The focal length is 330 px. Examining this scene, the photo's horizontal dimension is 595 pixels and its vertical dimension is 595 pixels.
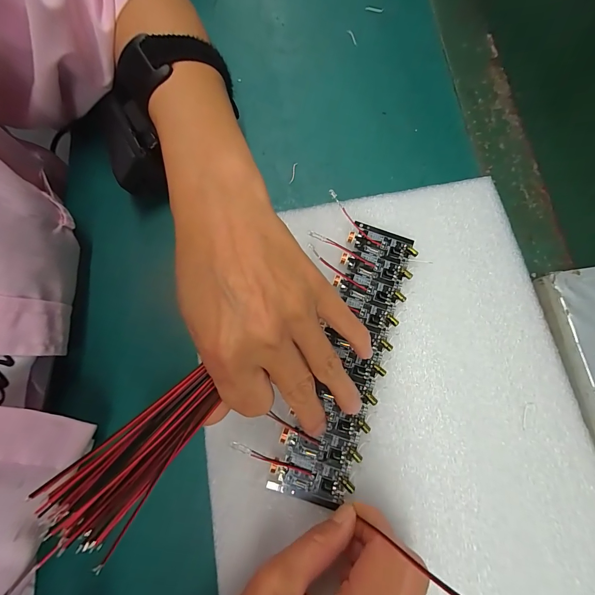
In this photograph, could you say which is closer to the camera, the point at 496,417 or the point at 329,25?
the point at 496,417

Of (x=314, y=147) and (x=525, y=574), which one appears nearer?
(x=525, y=574)

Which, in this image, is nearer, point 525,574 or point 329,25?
point 525,574

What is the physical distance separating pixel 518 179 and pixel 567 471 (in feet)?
0.64

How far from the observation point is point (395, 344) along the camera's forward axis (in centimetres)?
20.5

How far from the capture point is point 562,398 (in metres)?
0.19

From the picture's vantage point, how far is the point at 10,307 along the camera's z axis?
18.1 centimetres

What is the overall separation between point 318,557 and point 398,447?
0.222 ft

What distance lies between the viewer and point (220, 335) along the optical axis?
135 mm

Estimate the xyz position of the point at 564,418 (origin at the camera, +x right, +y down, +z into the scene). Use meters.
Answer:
(0.158, 0.070, 0.192)

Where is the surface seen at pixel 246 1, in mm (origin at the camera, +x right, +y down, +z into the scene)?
(-45, -268, 284)

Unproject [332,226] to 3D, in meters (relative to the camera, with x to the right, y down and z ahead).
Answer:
(0.025, -0.049, 0.223)

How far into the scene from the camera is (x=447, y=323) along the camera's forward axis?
20.8 cm

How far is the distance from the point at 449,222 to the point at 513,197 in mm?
63

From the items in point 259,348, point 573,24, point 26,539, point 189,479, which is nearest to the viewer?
point 259,348

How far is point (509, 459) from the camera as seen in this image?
19.0cm

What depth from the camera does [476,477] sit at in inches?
7.47

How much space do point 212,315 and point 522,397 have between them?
186mm

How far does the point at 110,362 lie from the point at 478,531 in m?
0.24

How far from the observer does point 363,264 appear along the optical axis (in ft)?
0.70

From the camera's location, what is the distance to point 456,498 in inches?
7.43

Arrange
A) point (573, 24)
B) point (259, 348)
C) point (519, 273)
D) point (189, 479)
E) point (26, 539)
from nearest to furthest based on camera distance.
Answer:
point (259, 348) < point (26, 539) < point (519, 273) < point (189, 479) < point (573, 24)
